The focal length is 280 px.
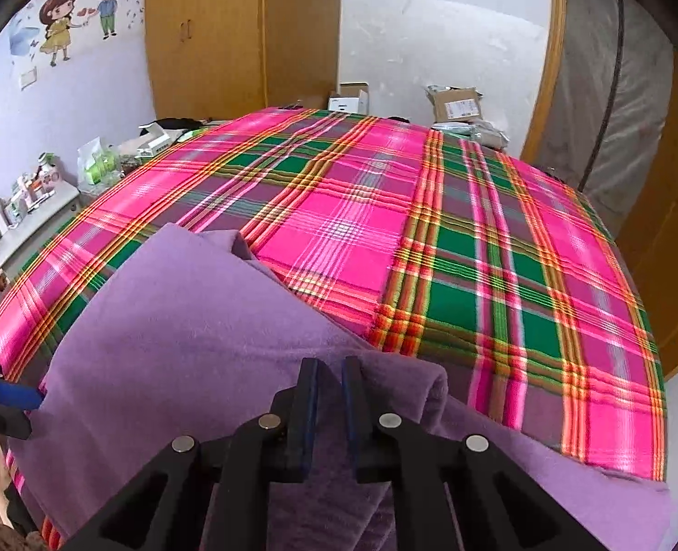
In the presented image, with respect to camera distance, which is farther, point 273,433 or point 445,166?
point 445,166

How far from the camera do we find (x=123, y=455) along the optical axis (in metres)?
0.08

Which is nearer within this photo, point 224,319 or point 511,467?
point 511,467

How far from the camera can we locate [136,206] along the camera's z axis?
10.49 inches

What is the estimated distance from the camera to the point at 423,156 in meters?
0.38

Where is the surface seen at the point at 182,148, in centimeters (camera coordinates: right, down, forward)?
(-26.4, -22.2, 39.4)

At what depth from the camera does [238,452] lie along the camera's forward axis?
0.193 ft

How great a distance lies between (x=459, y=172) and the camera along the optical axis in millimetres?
350

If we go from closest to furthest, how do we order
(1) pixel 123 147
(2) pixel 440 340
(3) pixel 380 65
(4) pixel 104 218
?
1. (2) pixel 440 340
2. (4) pixel 104 218
3. (1) pixel 123 147
4. (3) pixel 380 65

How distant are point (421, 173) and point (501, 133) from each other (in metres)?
0.92

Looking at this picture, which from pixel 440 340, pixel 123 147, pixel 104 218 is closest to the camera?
pixel 440 340

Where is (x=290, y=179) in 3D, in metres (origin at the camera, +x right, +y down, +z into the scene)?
(-0.053, -0.108, 0.299)

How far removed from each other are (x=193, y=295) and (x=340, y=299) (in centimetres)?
9.2

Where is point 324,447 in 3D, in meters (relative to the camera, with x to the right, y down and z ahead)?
(-0.005, 0.065, 0.093)

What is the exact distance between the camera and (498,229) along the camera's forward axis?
0.846 ft

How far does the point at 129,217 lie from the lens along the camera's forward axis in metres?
0.25

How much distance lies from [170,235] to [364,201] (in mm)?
179

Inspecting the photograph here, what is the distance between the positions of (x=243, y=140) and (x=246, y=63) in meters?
0.68

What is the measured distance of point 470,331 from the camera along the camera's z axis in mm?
168

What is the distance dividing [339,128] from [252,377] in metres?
0.46

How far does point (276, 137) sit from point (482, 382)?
17.20 inches

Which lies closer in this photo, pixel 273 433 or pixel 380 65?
pixel 273 433

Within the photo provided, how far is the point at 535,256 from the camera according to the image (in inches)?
9.12
